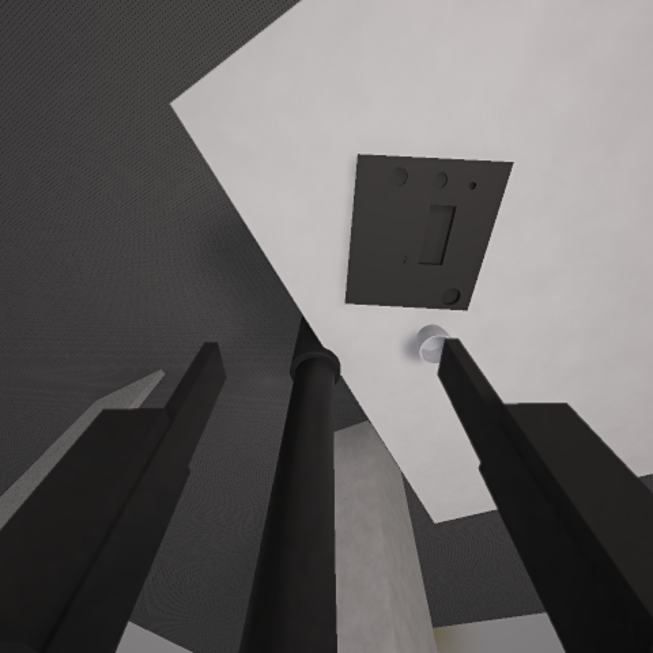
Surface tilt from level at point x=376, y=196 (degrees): 0
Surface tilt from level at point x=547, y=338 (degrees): 0
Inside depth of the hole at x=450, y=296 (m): 0.010
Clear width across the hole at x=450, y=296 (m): 0.028
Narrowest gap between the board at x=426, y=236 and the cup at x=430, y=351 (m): 0.031
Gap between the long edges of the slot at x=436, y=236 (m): 0.034
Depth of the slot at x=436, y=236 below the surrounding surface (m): 0.010
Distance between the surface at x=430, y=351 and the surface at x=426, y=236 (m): 0.192
